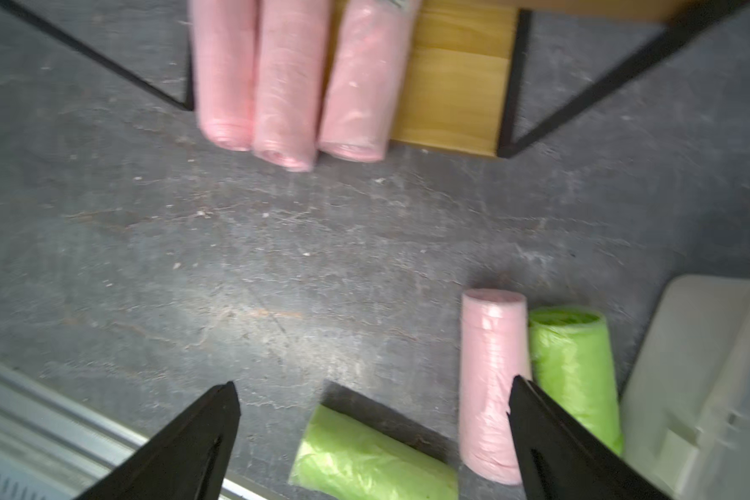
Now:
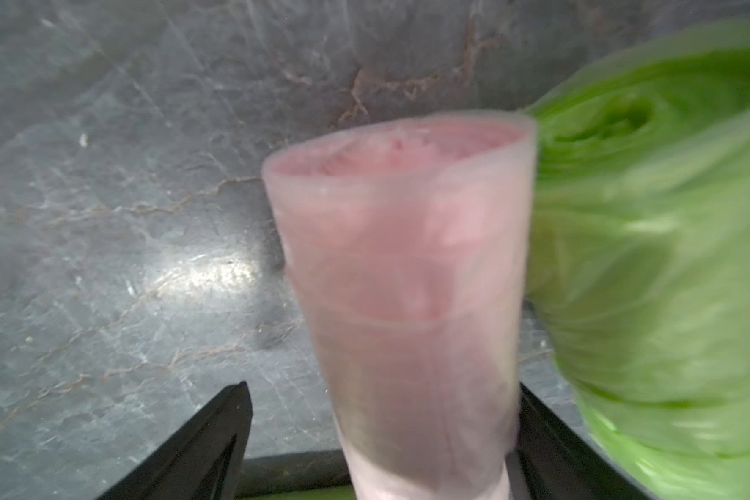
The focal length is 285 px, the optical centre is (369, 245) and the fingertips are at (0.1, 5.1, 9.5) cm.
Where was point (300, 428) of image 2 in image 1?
[409, 396]
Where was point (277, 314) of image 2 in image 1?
[438, 332]
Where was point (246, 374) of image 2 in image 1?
[408, 352]
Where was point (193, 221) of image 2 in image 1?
[434, 287]
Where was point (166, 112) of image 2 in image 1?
[449, 256]
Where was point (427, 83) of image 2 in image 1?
[522, 286]
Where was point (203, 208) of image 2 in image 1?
[440, 284]
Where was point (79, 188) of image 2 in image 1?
[411, 260]
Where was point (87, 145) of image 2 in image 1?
[422, 252]
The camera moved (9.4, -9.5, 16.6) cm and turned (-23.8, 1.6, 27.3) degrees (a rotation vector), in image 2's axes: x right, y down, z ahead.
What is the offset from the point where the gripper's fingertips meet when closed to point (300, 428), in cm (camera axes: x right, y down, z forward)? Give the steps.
Match in image 1: (409, 396)
Lens distortion: small
With the camera's turn undone = (409, 396) rotated by (23.8, -1.6, -27.3) degrees = (429, 240)
Disparity in y = 240 − 428 = -188 px
Pixels from centre = 240 − 245 = -5 px
Depth = (focal length × move down − pixels from centre × move ahead) ÷ disparity = (285 × (-9.5) − (-5) × 16.6) ÷ (-188) = (-2707.5 − (-83)) ÷ (-188) = -2624.5 ÷ (-188) = 14.0 cm
Right of the camera ≈ -3.4 cm
Down from the camera ≈ 8.4 cm
From the fingertips = (right, down, depth) − fingertips = (-3.4, 8.4, 14.0) − (0.1, 5.1, 9.5) = (-3.5, 3.3, 4.5) cm
Between the fingers? no
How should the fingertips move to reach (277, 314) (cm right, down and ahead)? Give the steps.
Match in image 1: (438, 332)
Lens distortion: small
With the camera's turn undone = (438, 332) rotated by (23.8, -1.6, -27.3) degrees = (433, 177)
Disparity in x = 433 − 277 = 156 px
Pixels from centre = 433 − 369 = 64 px
Depth = (focal length × move right − pixels from centre × move ahead) ÷ disparity = (285 × 9.4 − 64 × 16.6) ÷ 156 = (2679 − 1062.4) ÷ 156 = 1616.6 ÷ 156 = 10.4 cm
Right of the camera ≈ -3.4 cm
Down from the camera ≈ 2.3 cm
From the fingertips = (right, down, depth) − fingertips = (-3.4, 2.3, 10.4) − (0.1, 5.1, 9.5) = (-3.5, -2.8, 0.9) cm
Between the fingers? no
